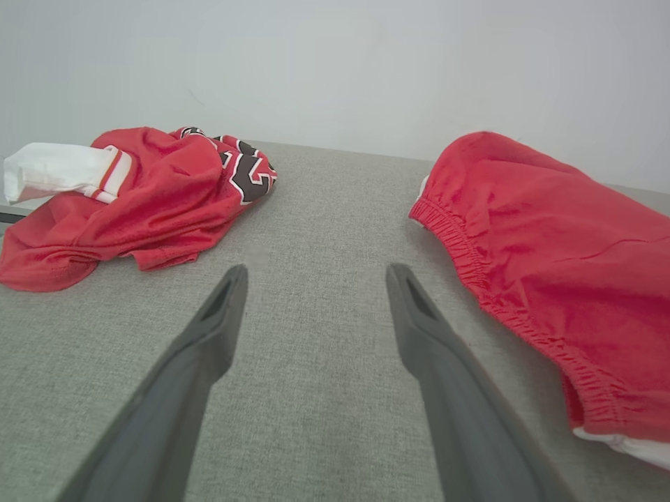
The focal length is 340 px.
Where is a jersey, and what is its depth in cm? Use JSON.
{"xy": [159, 188], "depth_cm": 23.0}
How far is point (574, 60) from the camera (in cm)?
49.6
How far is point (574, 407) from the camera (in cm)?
17.1
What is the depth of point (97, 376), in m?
0.182
